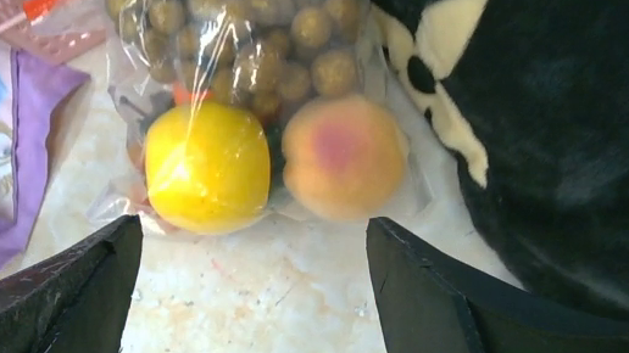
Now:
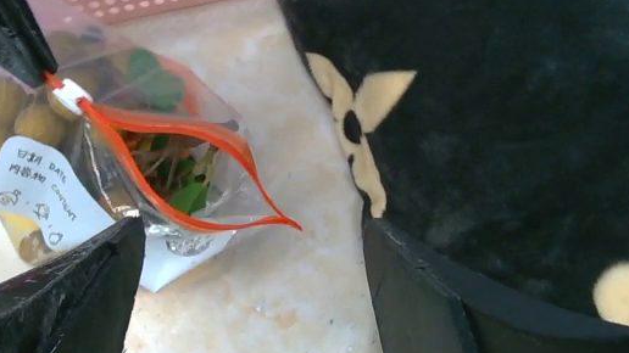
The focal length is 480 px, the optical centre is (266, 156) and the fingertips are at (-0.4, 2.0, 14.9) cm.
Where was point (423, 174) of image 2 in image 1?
[535, 117]
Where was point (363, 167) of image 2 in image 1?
[447, 121]
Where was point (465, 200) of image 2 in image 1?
[606, 140]
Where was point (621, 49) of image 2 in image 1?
out of view
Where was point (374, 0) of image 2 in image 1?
out of view
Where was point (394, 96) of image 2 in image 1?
[468, 25]
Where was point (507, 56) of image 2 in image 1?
out of view
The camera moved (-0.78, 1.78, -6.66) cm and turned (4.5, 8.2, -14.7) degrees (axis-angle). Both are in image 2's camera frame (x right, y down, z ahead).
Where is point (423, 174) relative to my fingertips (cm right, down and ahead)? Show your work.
In image 1: (535, 117)
Lens distortion: small
With the camera's turn undone = (535, 117) rotated by (-4.5, -8.2, 14.7) degrees = (448, 212)
Disparity in y = 212 - 174 = 38 px
Pixels from centre = 212 - 156 = 56 px
Depth = (focal length * move down - pixels from centre * move ahead) / disparity = (480 * 1.78 - 56 * (-6.66)) / 38 = (854.4 - (-372.96)) / 38 = 1227.36 / 38 = 32.3 cm
Right of the camera = (x - centre x) * depth / focal length = (423 - 266) * 32.3 / 480 = 10.6 cm
Down from the camera = (y - centre y) * depth / focal length = (174 - 156) * 32.3 / 480 = 1.2 cm
From the fingertips = (right, down, depth) - fingertips = (10.6, 1.2, 32.3) - (-0.4, 2.0, 14.9) = (11.0, -0.8, 17.4) cm
Between the fingers? no
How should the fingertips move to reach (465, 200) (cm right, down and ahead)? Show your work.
In image 1: (606, 140)
Lens distortion: small
With the camera's turn undone = (606, 140) rotated by (-4.5, -8.2, 14.7) degrees = (503, 249)
Disparity in y = 249 - 200 = 49 px
Pixels from centre = 249 - 156 = 93 px
Depth = (focal length * move down - pixels from centre * move ahead) / disparity = (480 * 1.78 - 93 * (-6.66)) / 49 = (854.4 - (-619.38)) / 49 = 1473.78 / 49 = 30.1 cm
Right of the camera = (x - centre x) * depth / focal length = (465 - 266) * 30.1 / 480 = 12.5 cm
Down from the camera = (y - centre y) * depth / focal length = (200 - 156) * 30.1 / 480 = 2.8 cm
From the fingertips = (right, down, depth) - fingertips = (12.5, 2.8, 30.1) - (-0.4, 2.0, 14.9) = (12.9, 0.8, 15.2) cm
Between the fingers? no
